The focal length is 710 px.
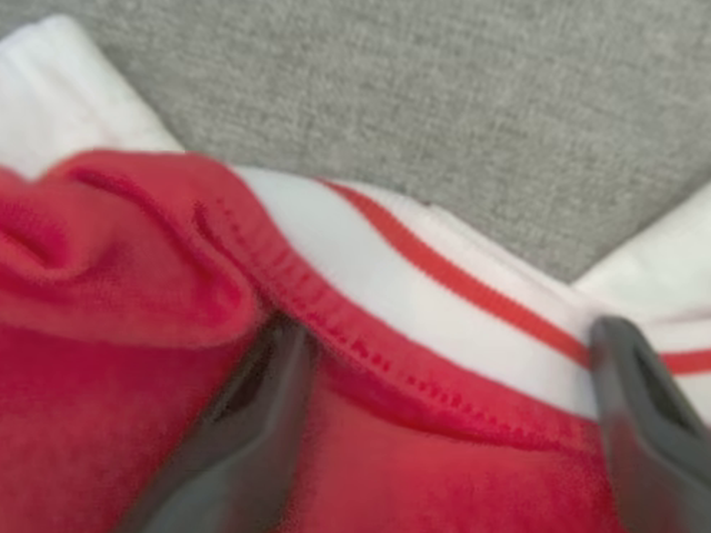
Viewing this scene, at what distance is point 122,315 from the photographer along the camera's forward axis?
0.083 meters

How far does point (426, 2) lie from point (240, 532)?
7.7 cm

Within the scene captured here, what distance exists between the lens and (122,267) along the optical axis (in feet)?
0.278

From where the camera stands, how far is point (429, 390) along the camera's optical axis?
0.094m

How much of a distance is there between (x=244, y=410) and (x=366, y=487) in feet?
0.066

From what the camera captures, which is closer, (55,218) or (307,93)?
(55,218)

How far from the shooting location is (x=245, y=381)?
9.0cm

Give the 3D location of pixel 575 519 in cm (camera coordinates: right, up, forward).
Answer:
(2.9, -3.4, 9.0)

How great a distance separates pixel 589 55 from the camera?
0.103 metres

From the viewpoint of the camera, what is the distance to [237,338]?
93mm

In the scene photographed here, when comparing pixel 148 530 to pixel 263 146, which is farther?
pixel 263 146

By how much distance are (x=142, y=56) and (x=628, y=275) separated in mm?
77

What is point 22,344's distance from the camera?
81 millimetres

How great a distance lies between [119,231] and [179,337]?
0.014 meters

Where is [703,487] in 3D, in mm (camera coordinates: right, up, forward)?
(37, -24, 70)

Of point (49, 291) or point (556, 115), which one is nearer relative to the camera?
point (49, 291)

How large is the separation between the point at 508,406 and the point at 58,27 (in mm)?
81

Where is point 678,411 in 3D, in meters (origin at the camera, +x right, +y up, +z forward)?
(0.040, -0.018, 0.081)

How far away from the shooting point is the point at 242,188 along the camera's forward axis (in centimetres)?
9.2

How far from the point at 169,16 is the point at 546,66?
0.182 feet

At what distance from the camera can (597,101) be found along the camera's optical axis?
10.2 cm
